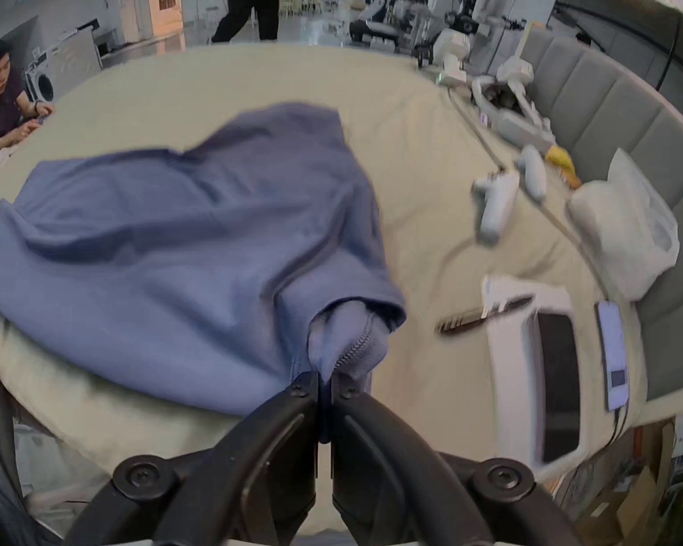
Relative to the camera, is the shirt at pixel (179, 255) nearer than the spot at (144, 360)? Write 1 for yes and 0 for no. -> 0
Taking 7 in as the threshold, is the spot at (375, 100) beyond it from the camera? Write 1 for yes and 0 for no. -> 1
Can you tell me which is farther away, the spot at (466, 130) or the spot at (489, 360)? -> the spot at (466, 130)
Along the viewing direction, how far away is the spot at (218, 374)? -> 5.4 in
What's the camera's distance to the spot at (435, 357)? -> 7.4 in
